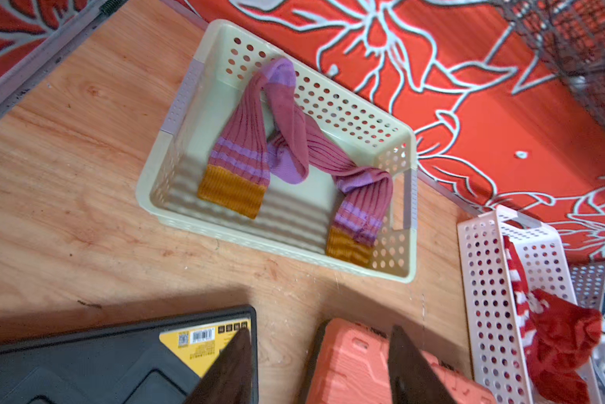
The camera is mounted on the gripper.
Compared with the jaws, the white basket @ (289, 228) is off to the left.
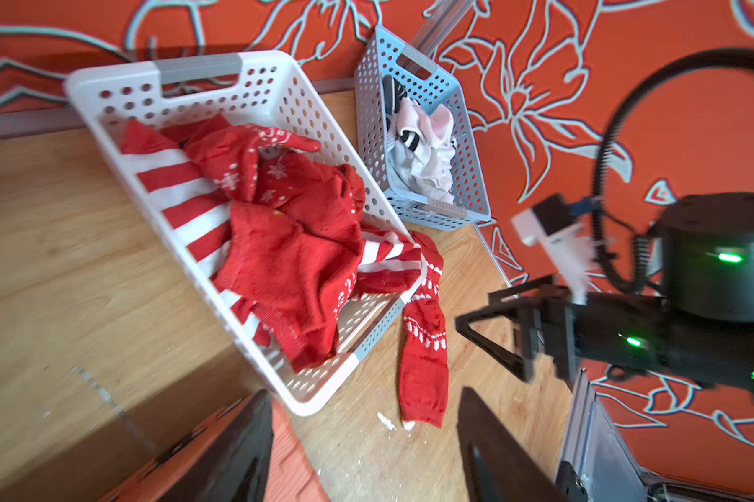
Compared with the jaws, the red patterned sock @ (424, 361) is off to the right.
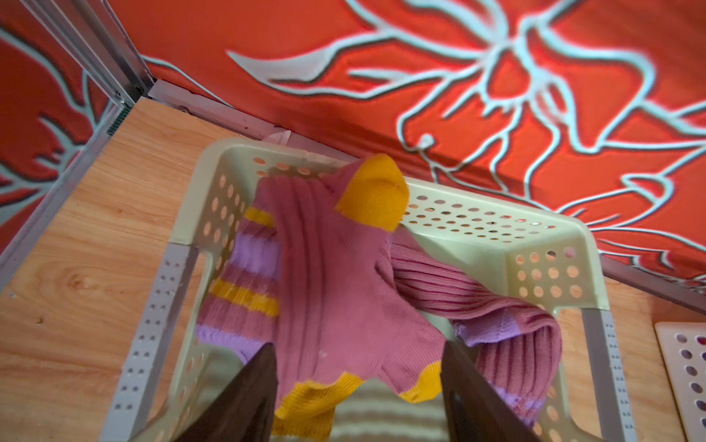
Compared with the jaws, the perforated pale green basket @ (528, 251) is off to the right.
